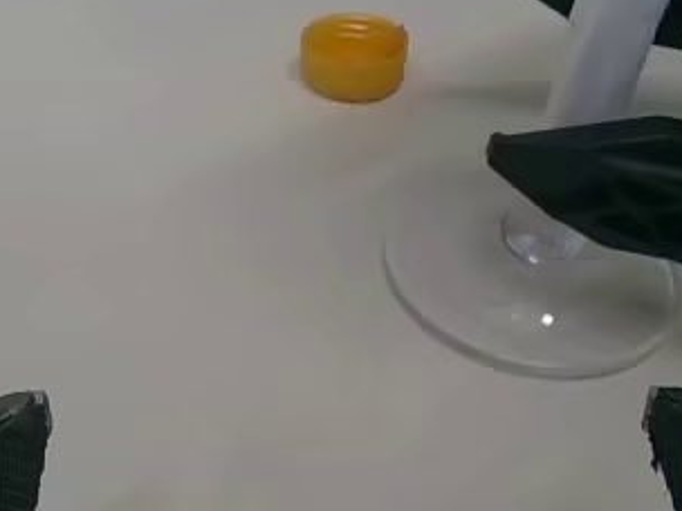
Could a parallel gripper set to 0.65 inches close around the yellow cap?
Nope.
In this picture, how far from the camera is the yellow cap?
9.8 inches.
